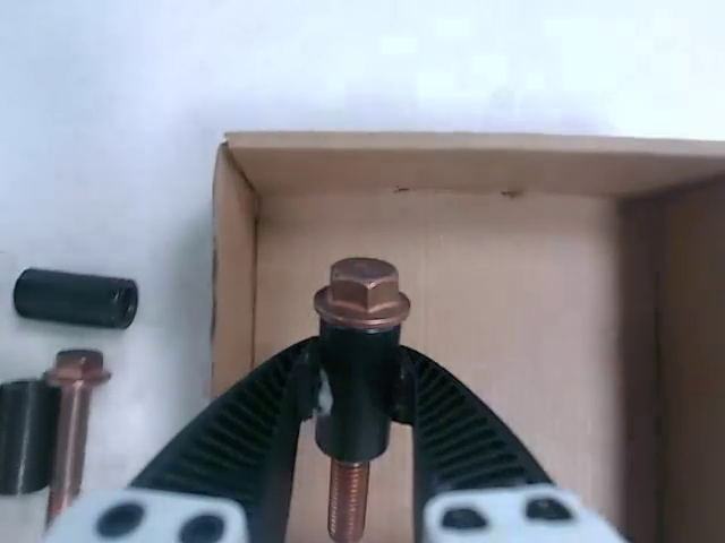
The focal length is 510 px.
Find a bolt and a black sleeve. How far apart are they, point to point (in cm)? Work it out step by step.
Bolt: pixel (69, 436), depth ≈ 17.1 cm
Black sleeve: pixel (76, 299), depth ≈ 16.9 cm
Gap in the image plane ≈ 4.6 cm
Depth gap = 17.1 - 16.9 = 0.2 cm
Straight-line distance = √(gap in the image plane² + depth gap²) = √(4.6² + 0.2²) = 4.6 cm
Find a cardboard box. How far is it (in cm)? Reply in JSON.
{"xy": [453, 165], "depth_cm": 15.6}
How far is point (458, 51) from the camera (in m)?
0.192
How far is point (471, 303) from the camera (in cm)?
18.8
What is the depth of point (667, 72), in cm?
19.6
